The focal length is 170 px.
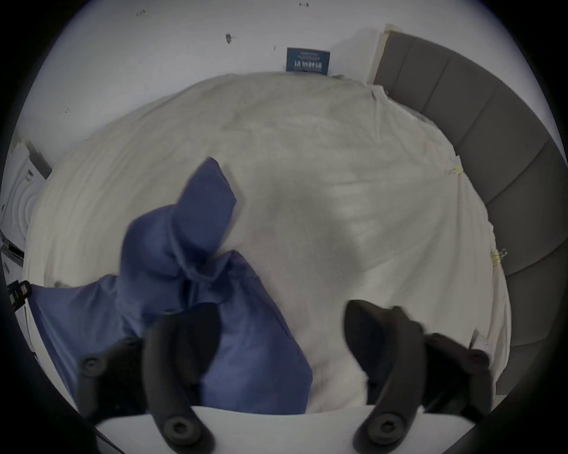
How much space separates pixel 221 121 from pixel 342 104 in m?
0.27

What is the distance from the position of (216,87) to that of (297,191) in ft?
1.56

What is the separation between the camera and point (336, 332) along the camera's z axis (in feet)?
0.41

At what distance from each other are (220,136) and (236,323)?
0.864ft

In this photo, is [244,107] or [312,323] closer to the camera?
[312,323]

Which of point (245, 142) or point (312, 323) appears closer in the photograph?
point (312, 323)

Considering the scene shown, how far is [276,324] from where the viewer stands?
0.393 feet

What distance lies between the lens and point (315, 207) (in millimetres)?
180

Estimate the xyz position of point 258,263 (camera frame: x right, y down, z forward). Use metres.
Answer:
(-0.024, 0.033, 0.153)

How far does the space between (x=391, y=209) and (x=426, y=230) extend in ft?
0.20

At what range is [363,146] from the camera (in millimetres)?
230

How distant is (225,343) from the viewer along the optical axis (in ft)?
0.37

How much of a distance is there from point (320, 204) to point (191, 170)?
0.18 m

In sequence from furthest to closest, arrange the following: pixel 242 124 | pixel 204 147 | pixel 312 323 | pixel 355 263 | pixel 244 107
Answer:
pixel 244 107 → pixel 242 124 → pixel 204 147 → pixel 355 263 → pixel 312 323

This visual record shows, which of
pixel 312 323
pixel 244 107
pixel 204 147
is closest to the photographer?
pixel 312 323

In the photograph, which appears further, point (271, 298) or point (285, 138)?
point (285, 138)

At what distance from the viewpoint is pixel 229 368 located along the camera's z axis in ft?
0.34

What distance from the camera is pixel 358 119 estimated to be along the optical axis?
271 mm

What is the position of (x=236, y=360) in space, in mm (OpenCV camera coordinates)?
(-40, 110, 108)

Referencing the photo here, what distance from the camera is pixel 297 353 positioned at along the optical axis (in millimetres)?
113

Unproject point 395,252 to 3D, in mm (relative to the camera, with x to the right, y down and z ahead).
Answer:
(121, 28, 156)

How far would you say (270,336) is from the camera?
0.381 ft

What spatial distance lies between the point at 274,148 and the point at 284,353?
24.2 centimetres
